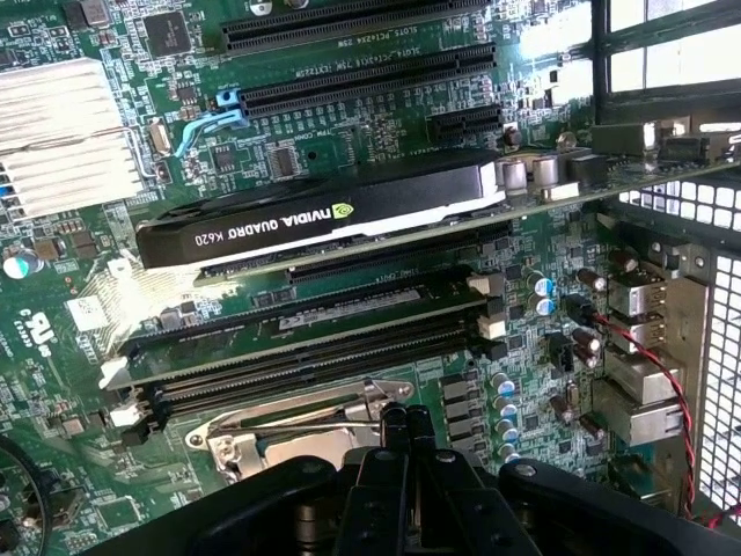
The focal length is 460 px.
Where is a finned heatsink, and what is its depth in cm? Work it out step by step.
Pixel: (65, 153)
Edge pixels: (43, 66), (75, 209)
Apparent span = sqrt((75 - 43)^2 + (209 - 66)^2) = 147 px
Physical span: about 4.4 cm
Depth = focal length * physical span / apparent span = 460 * 4.4 / 147 = 13.8 cm
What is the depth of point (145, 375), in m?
0.155
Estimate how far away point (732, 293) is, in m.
0.160
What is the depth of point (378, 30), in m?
0.158
